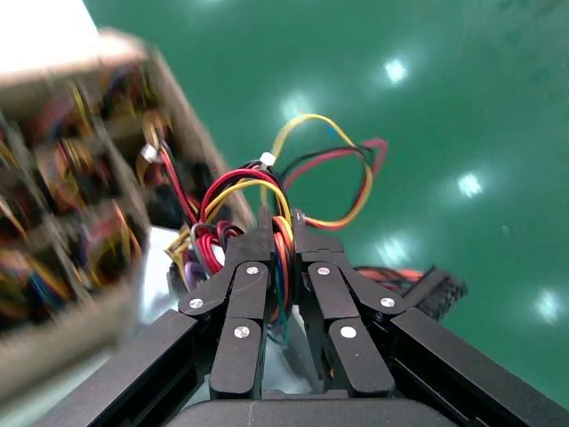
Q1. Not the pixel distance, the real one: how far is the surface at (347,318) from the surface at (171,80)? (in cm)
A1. 43.7 cm

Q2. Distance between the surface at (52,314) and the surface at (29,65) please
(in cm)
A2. 26.8 cm

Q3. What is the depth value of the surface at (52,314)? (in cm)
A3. 37.1 cm

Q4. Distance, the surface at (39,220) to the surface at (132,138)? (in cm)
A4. 14.2 cm

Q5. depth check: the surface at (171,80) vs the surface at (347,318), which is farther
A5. The surface at (171,80)

